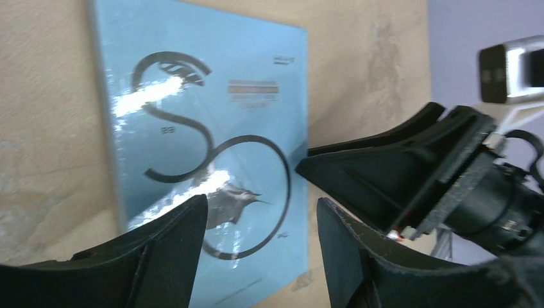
please estimate depth for the spot at [425, 185]
[cm] Tell me briefly.

About 18.0 cm.

please estimate depth for the spot at [212, 247]
[cm] Tell me briefly.

About 18.7 cm.

please estimate depth for the spot at [12, 95]
[cm] Tell me briefly.

About 12.1 cm.

please estimate depth for the spot at [267, 164]
[cm] Tell me briefly.

About 21.1 cm.

please estimate depth for the spot at [514, 291]
[cm] Tell me briefly.

About 3.2 cm.

